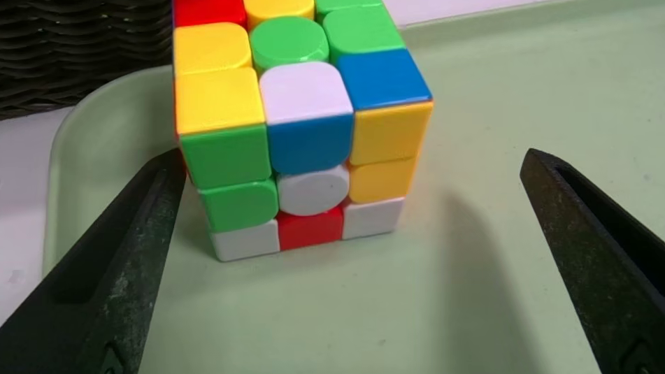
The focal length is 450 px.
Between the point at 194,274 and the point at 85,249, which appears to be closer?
the point at 85,249

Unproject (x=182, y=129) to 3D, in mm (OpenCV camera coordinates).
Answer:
(-31, -12, 92)

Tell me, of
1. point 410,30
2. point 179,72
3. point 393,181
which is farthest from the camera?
point 410,30

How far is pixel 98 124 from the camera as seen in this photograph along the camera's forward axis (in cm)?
15.7

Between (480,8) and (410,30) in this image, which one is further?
(480,8)

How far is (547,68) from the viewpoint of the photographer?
0.199m

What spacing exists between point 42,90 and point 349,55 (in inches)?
4.76

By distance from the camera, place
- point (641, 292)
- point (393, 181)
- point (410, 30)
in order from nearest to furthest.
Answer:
point (641, 292)
point (393, 181)
point (410, 30)

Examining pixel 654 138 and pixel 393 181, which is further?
pixel 654 138

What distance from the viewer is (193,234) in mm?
143

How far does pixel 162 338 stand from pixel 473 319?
87mm

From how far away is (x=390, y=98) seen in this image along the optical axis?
0.332 ft

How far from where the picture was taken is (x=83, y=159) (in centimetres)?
15.1

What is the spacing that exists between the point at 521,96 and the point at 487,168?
4.4 cm

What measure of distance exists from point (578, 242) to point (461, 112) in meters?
0.092

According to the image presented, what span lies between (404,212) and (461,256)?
0.022 metres

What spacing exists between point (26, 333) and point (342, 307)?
0.271 ft

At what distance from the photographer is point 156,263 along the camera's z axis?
3.86 inches

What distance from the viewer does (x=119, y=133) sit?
16.0cm

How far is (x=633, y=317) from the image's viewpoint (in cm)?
8.0

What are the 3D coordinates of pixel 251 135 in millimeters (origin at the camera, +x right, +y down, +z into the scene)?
(-17, -11, 95)

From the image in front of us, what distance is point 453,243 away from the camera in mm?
145

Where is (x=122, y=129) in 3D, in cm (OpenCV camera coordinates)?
(-7.7, -2.1, 16.1)
